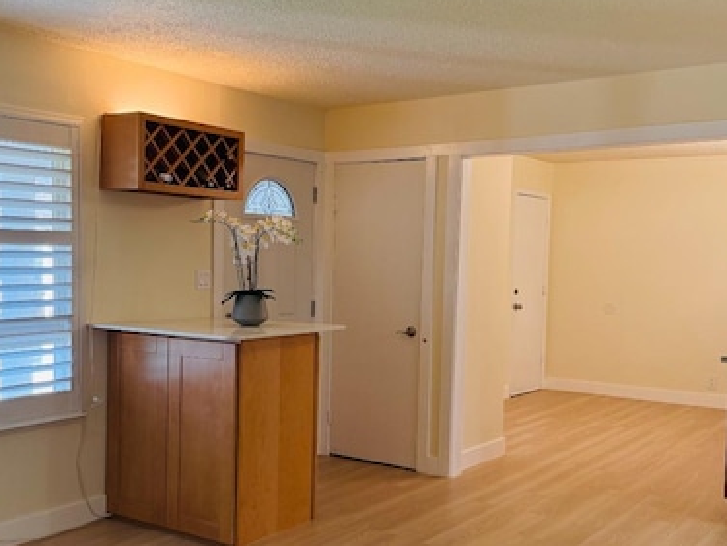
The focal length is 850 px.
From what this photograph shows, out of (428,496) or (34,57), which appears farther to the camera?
(428,496)

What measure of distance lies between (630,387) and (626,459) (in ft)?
9.23

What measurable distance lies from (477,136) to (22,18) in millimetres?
2709

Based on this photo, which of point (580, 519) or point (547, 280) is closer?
point (580, 519)

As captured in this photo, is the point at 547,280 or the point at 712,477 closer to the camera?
the point at 712,477

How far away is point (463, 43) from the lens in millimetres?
4100

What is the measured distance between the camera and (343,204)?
590 cm

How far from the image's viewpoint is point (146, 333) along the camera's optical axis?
4195 mm

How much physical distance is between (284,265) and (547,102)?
1931 millimetres

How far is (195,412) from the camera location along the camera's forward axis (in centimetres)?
408

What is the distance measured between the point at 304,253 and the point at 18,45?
2350mm

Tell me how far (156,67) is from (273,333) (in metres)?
1.67

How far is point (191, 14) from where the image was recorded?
12.1 ft

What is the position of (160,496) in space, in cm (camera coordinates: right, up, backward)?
(-102, -113, -423)

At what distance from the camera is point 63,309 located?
4187 mm

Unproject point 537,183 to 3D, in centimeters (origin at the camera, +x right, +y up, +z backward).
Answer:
(179, 92, -886)

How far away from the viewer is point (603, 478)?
5441 mm

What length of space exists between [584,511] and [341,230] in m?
2.44

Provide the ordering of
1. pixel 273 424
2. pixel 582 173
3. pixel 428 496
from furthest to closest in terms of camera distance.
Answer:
pixel 582 173 > pixel 428 496 > pixel 273 424

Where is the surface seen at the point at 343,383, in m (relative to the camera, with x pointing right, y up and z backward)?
(-0.14, -0.77, -5.90)

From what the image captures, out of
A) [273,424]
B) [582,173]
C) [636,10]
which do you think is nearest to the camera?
[636,10]

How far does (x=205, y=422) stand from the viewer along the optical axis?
4.05m

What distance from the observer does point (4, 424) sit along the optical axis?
3.93 meters
